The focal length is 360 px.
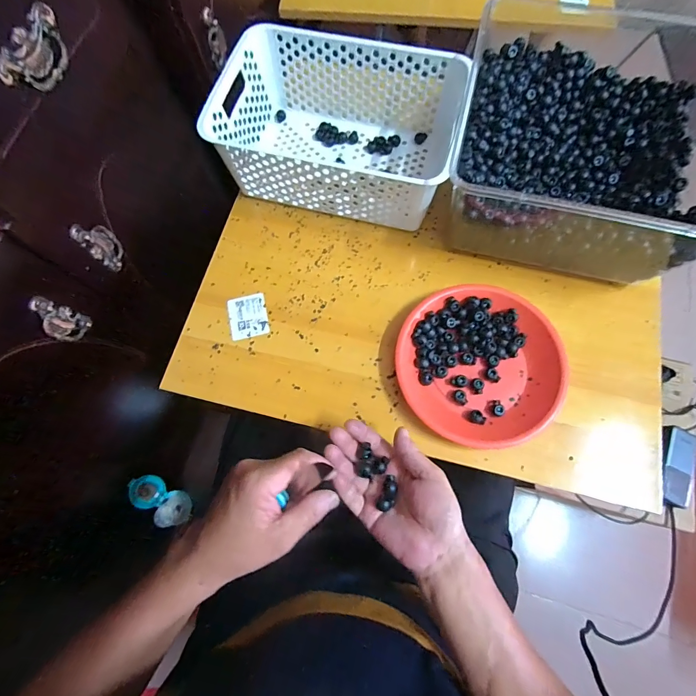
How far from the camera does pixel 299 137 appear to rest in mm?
570

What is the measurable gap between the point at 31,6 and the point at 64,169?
0.142 m

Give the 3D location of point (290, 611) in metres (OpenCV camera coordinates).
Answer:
(-0.054, 0.246, 0.338)

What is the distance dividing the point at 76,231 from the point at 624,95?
0.731 meters

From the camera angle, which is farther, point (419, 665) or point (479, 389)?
point (479, 389)

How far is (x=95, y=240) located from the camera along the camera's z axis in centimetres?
47.3

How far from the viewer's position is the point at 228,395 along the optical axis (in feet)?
1.478

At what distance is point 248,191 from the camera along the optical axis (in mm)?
520

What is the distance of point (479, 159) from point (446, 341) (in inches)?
8.98

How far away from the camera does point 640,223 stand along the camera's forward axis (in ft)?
1.213

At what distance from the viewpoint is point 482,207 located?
1.338ft

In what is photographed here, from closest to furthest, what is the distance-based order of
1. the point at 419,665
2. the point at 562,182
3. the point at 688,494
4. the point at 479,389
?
the point at 419,665
the point at 479,389
the point at 562,182
the point at 688,494

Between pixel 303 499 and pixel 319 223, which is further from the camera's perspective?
pixel 319 223

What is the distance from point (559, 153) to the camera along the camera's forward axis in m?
0.482

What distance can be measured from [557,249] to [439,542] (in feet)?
1.161

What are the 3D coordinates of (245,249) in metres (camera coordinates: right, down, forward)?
(-0.146, -0.140, 0.514)

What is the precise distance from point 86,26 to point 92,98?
66 millimetres

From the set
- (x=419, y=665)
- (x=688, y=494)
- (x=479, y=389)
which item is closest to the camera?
(x=419, y=665)

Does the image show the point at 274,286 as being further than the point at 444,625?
Yes

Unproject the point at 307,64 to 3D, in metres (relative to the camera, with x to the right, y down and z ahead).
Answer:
(-0.057, -0.404, 0.516)

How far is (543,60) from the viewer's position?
466 mm

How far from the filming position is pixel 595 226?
42.9 cm
